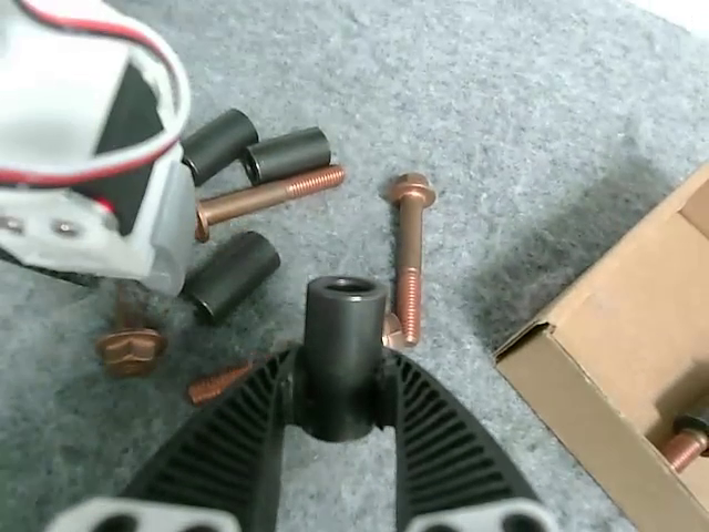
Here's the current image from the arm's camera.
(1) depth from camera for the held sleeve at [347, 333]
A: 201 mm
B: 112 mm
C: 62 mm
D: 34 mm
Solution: B: 112 mm
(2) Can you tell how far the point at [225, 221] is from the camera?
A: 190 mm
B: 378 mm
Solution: A: 190 mm
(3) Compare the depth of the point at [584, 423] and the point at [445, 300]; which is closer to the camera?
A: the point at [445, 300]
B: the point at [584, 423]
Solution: B: the point at [584, 423]
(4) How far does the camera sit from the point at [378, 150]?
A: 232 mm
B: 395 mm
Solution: A: 232 mm
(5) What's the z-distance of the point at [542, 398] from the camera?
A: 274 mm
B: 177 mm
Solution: B: 177 mm
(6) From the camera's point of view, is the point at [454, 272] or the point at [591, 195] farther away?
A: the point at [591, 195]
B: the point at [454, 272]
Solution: A: the point at [591, 195]
